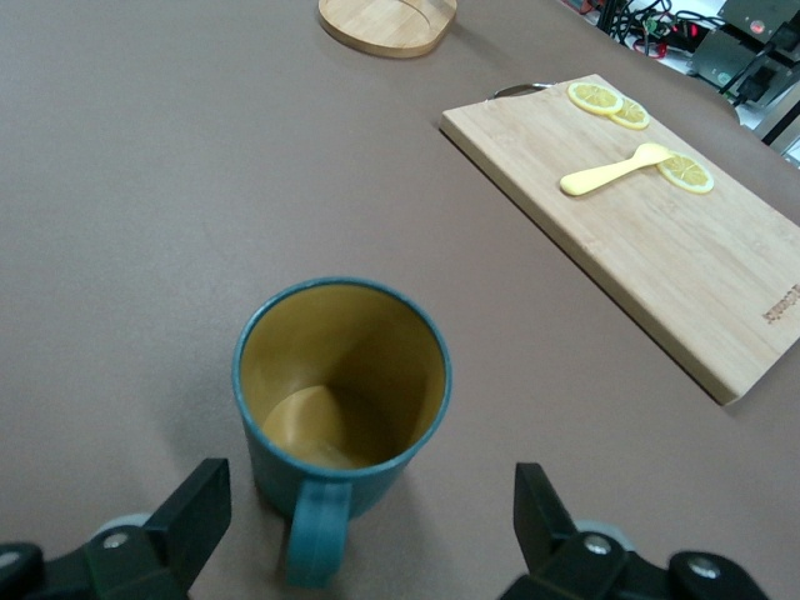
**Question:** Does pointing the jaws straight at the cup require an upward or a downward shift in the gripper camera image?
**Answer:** up

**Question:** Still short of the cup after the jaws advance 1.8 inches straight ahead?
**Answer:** yep

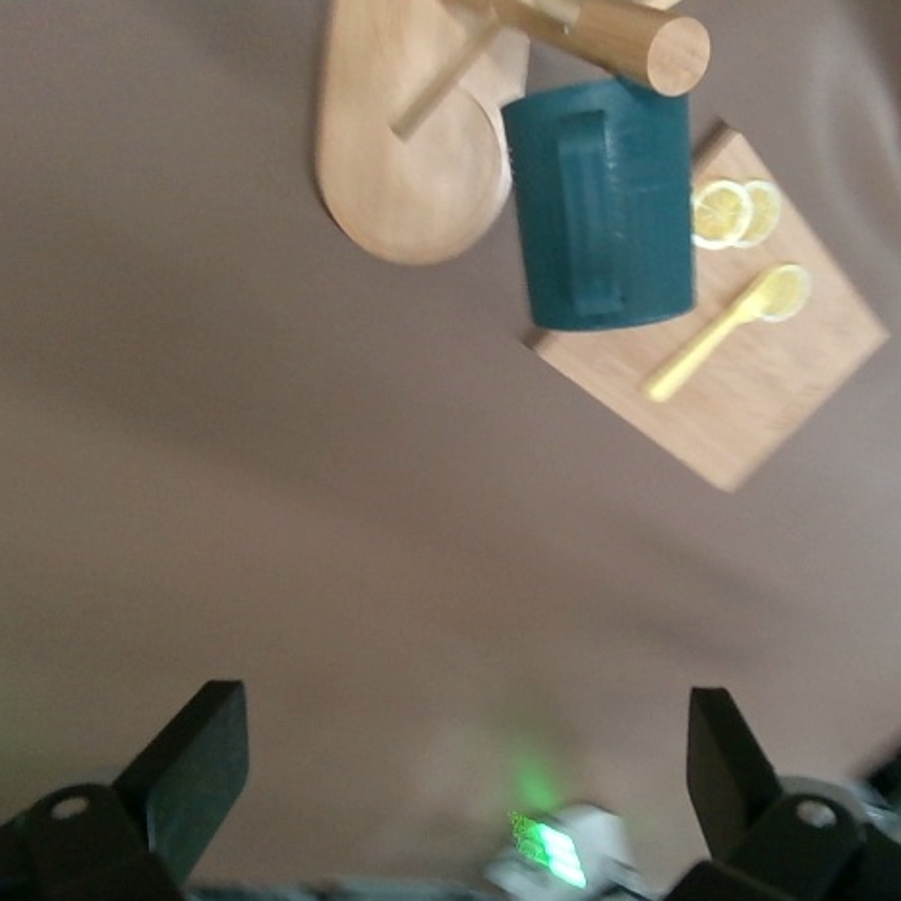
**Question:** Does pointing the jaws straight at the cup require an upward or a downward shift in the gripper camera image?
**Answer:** up

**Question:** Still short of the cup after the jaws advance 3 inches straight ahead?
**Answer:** yep

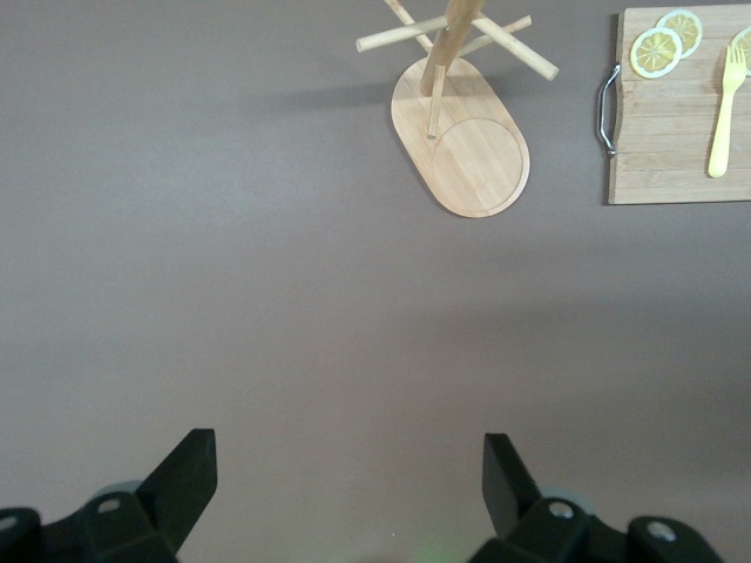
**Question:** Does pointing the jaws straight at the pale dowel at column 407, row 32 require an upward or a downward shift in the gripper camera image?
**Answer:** up

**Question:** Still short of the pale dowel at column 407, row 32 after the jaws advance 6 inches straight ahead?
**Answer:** yep

